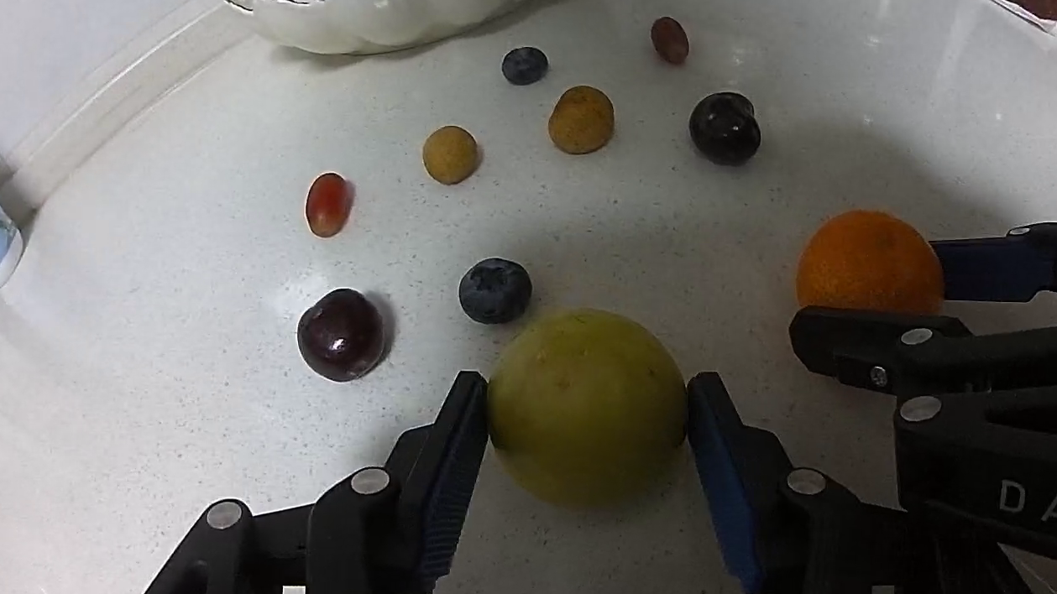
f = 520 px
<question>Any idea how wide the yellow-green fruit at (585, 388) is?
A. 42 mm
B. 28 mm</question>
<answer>A.</answer>
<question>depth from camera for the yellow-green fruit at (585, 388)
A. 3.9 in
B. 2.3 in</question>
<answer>A.</answer>
